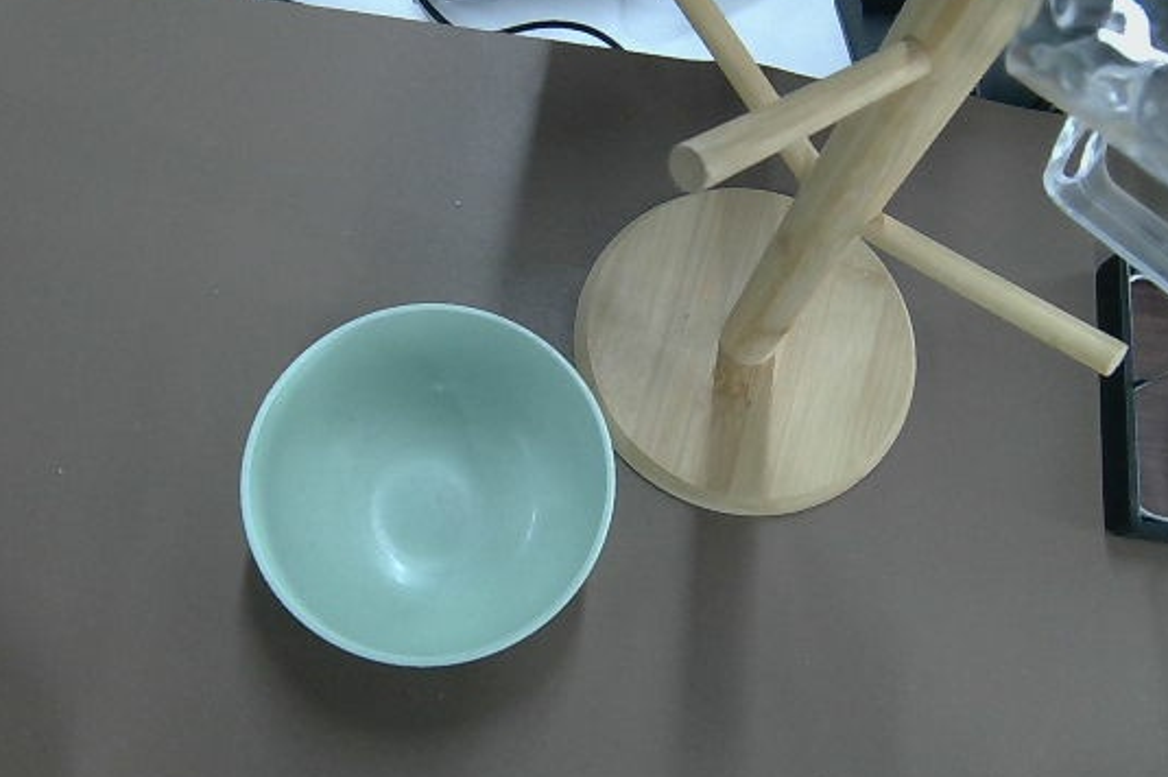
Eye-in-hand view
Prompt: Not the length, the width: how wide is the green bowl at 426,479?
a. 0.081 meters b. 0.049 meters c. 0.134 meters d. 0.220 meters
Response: c

